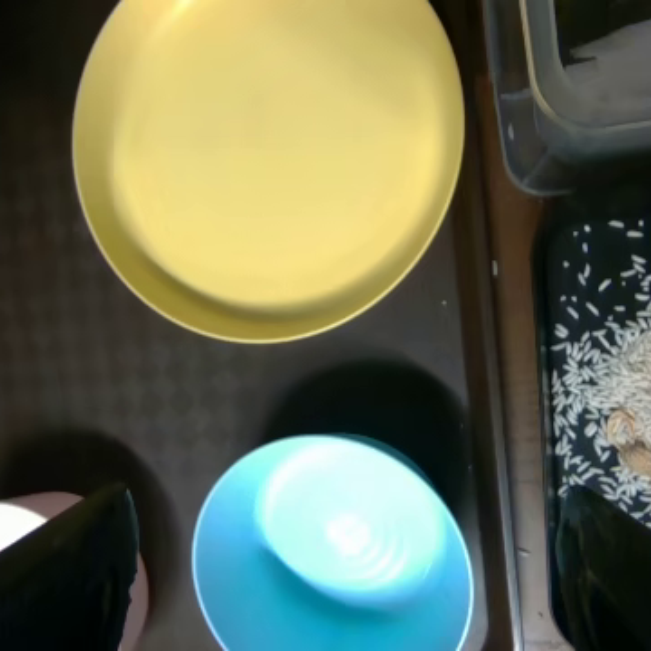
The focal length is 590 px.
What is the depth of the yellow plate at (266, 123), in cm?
28.2
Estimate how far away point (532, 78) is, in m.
0.237
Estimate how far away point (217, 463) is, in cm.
29.9
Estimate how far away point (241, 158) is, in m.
0.283
